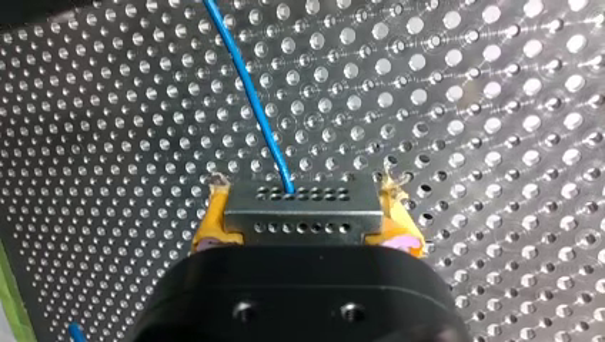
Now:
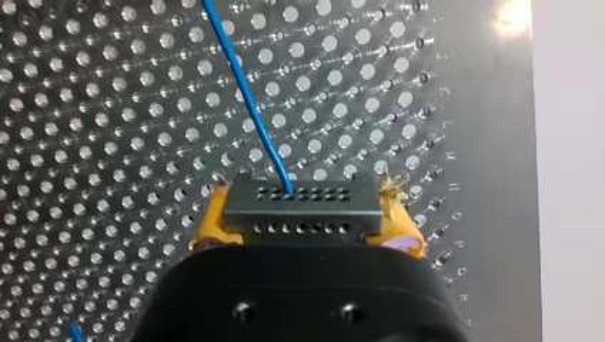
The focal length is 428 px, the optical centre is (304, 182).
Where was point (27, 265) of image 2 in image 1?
hidden
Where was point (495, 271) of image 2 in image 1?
out of view
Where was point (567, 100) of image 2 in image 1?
out of view
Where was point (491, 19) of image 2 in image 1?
out of view
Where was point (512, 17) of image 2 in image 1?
out of view
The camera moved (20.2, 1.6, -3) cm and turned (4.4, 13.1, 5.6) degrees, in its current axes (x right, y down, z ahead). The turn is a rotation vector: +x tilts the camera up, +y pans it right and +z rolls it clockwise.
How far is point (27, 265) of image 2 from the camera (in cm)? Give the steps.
In image 1: hidden, so can't triangulate
Depth ≈ 34.9 cm
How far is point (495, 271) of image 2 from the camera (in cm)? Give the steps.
In image 1: out of view, so can't triangulate
Depth ≈ 32.0 cm
